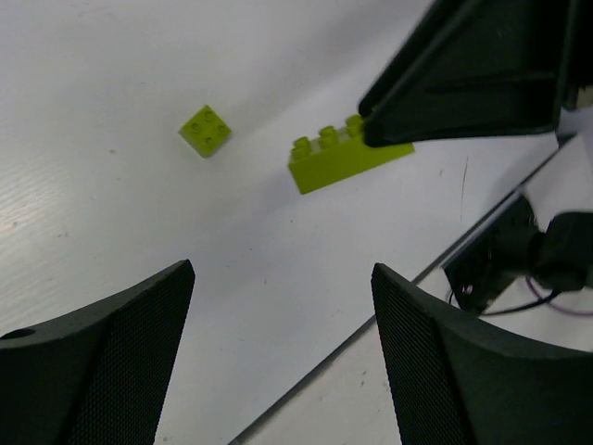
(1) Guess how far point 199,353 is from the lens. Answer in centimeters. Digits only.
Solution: 32.8
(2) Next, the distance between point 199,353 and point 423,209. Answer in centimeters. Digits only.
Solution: 30.7
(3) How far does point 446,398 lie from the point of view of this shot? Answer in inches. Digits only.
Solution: 3.0
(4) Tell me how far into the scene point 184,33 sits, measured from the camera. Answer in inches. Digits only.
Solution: 12.6
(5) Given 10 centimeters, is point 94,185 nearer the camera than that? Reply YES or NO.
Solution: NO.
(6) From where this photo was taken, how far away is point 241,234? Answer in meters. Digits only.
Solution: 0.345
